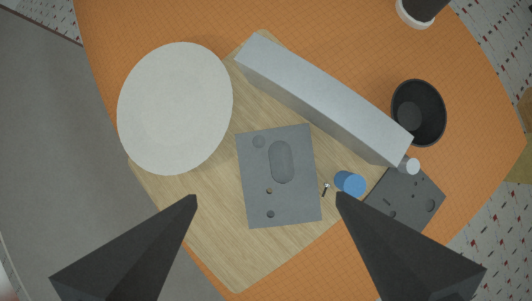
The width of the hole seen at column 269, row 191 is 1.1 cm.
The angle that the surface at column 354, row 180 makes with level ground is 0°.
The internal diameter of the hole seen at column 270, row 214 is 1.4 cm.
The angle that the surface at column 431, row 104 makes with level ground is 54°.
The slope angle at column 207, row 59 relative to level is 22°.
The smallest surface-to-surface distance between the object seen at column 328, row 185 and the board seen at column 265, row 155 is 0.4 cm.
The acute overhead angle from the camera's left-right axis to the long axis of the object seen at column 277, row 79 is 34°.
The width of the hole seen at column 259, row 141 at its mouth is 2.2 cm.
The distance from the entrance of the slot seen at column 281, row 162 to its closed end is 1.0 cm.
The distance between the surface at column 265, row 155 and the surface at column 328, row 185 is 11.5 cm.
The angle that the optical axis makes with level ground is 83°.
